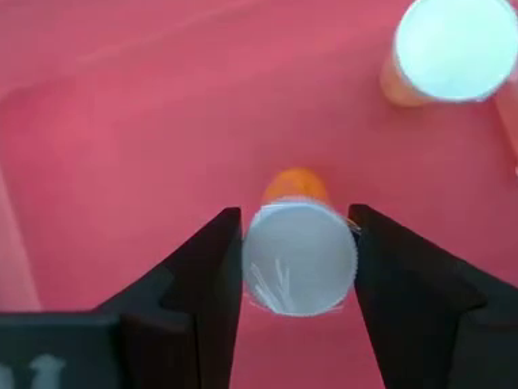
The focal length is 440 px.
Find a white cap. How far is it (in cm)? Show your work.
Position in the image: (459, 29)
Endpoints: (404, 14), (512, 68)
Span in pixels = sqrt((512 - 404)**2 + (68 - 14)**2) = 121 px
True span ~ 2.6 cm
Depth = focal length * true span / span in pixels = 440 * 2.6 / 121 = 9.5 cm
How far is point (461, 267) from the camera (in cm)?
7.0
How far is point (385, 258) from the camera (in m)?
0.08
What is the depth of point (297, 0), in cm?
16.7
